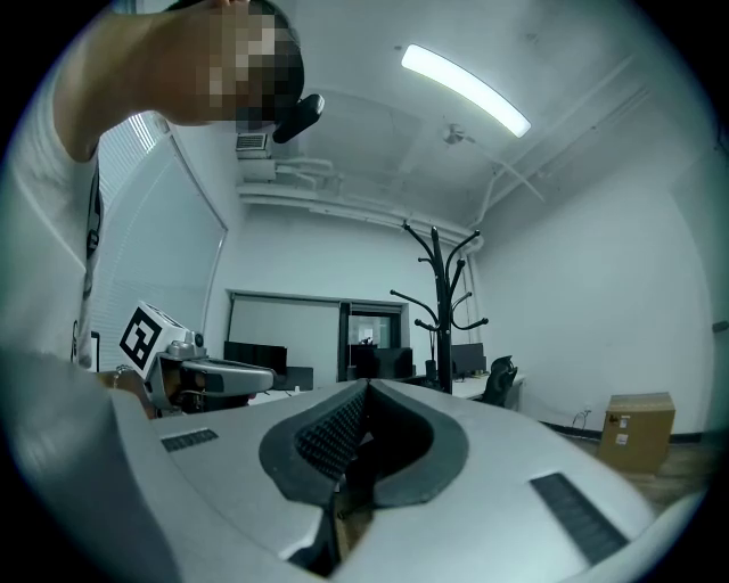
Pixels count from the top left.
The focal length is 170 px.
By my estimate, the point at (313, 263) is 2.07 m from the camera.
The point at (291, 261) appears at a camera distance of 2.00 m.
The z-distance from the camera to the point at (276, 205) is 2.14 m.
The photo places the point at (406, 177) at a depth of 2.35 m.
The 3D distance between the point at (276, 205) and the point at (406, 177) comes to 1.99 m.
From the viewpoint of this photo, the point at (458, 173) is 2.19 m away.
